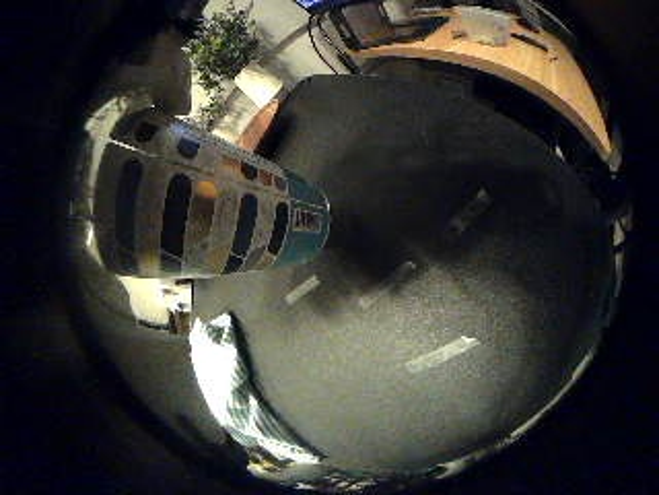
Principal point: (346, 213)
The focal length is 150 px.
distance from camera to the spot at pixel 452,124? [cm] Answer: about 11.1 cm
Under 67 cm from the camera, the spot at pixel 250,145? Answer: yep
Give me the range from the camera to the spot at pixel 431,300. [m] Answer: about 0.083 m
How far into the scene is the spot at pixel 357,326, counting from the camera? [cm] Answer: about 10.0 cm
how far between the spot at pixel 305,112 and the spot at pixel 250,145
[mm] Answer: about 153 mm
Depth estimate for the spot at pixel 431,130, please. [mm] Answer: about 120 mm
